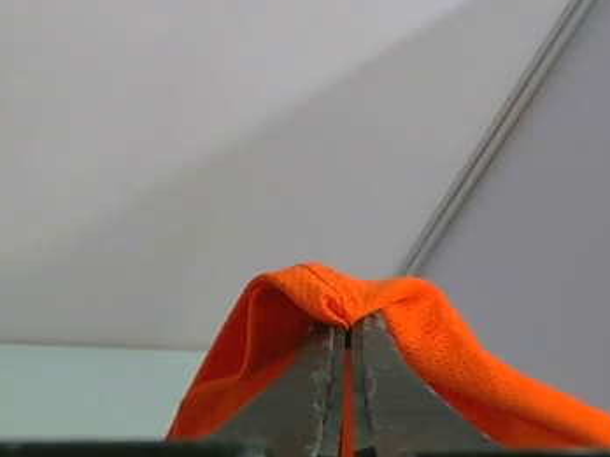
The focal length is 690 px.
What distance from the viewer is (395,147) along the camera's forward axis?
105.9cm

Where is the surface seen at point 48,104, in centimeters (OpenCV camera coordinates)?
(-27.7, -13.5, 75.9)

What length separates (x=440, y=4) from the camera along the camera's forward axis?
0.935 metres

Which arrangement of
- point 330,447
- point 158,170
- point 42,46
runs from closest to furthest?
point 330,447 → point 42,46 → point 158,170

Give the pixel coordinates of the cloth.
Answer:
[439,361]

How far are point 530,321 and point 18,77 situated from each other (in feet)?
2.574

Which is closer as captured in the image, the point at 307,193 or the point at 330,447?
the point at 330,447

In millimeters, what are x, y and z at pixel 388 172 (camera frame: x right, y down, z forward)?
(132, -91, 1085)

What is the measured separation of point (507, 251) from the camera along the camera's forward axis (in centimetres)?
110.3

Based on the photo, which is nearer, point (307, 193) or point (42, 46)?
point (42, 46)

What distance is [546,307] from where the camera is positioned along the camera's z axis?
1.035 meters

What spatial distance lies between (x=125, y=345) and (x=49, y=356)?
12.0 cm

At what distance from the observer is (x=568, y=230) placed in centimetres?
102.2

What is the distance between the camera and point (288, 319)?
15.0 centimetres

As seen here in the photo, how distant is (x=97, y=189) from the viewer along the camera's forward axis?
85.1 centimetres

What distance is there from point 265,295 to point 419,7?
846mm

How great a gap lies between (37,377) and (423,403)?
0.891m

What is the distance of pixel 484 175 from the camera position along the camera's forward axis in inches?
45.62
